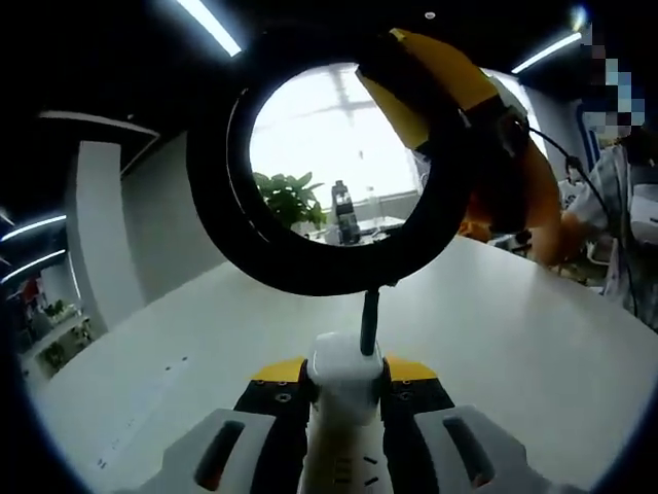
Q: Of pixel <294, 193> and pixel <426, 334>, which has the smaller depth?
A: pixel <426, 334>
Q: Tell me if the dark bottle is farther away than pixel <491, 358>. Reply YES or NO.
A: YES
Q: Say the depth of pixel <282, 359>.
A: 22.3 cm
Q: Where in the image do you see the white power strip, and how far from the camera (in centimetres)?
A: <343, 396>, 8.9 cm
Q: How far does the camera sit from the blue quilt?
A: no blue quilt in this image
